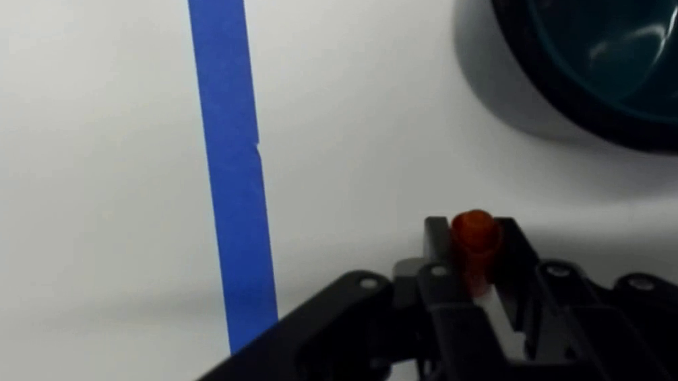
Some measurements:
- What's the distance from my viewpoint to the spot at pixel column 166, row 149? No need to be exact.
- 225 mm
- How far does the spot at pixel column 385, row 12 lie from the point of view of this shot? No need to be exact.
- 209 mm
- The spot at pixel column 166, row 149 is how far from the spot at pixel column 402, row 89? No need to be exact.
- 107 mm
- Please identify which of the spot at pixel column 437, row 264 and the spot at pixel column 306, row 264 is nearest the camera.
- The spot at pixel column 437, row 264
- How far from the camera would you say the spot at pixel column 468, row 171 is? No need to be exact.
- 212 mm
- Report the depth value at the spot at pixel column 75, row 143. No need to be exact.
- 229 mm
